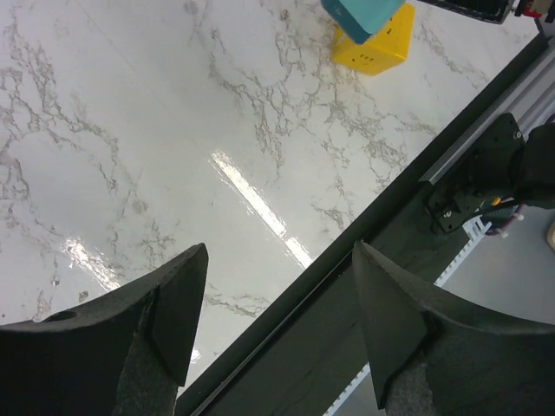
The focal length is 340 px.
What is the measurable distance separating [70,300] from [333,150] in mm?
300

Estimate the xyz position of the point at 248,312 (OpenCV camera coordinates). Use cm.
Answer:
(-3.6, 11.0, 36.2)

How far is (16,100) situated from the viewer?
274 millimetres

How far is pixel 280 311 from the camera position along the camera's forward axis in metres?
0.380

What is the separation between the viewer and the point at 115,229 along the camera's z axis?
0.308 meters

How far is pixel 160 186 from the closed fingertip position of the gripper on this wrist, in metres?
0.209

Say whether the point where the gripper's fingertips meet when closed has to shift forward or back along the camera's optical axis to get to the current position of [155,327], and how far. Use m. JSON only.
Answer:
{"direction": "back", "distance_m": 0.060}

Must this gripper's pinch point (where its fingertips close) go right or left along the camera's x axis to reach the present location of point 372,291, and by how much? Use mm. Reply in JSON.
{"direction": "right", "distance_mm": 33}

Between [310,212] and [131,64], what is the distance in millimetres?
229

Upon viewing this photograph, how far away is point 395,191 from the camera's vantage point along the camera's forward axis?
0.432m

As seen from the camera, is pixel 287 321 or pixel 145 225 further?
pixel 287 321

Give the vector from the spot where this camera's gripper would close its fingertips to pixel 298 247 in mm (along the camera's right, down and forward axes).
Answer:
(20, 24, 230)

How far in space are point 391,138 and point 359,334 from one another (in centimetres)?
24.4

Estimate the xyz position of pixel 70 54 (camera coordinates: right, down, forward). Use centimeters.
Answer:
(-18.0, -13.2, 28.5)

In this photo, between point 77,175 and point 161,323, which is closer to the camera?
point 161,323

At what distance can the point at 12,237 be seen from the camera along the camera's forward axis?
10.97 inches

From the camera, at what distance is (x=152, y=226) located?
1.049ft

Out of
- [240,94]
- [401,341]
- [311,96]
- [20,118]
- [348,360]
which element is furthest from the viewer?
[348,360]

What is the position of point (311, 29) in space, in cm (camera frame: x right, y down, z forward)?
(3.2, -19.6, 36.7)

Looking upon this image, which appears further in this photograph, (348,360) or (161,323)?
(348,360)

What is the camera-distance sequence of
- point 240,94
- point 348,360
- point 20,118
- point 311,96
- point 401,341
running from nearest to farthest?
1. point 401,341
2. point 20,118
3. point 240,94
4. point 311,96
5. point 348,360

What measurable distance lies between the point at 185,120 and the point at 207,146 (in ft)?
0.107

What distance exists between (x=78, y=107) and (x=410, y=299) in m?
0.313

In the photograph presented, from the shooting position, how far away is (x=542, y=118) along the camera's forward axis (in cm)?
51.8

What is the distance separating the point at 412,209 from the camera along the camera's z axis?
43.4cm

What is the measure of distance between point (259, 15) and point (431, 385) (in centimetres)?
36.5

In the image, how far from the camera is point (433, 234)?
0.448 metres
